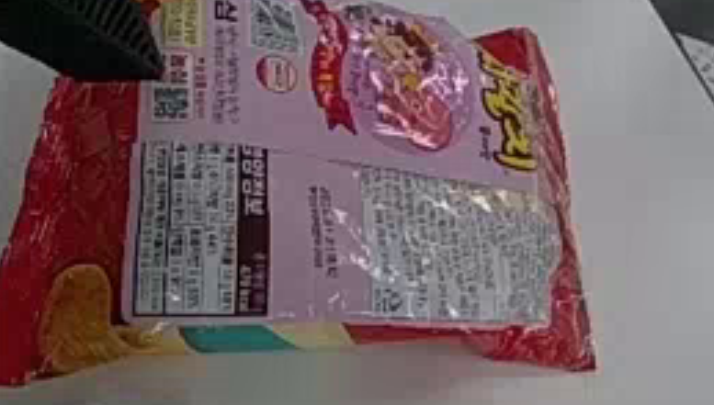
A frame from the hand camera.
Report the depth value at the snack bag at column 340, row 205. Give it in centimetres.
Roughly 20.7 cm from the viewpoint.

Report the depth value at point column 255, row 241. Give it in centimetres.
Roughly 19.0 cm from the viewpoint.

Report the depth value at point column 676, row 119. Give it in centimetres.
Roughly 45.1 cm from the viewpoint.

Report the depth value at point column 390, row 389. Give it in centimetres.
Roughly 22.8 cm from the viewpoint.

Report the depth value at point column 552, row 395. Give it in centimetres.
Roughly 25.6 cm from the viewpoint.

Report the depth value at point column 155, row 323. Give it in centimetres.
Roughly 17.7 cm from the viewpoint.

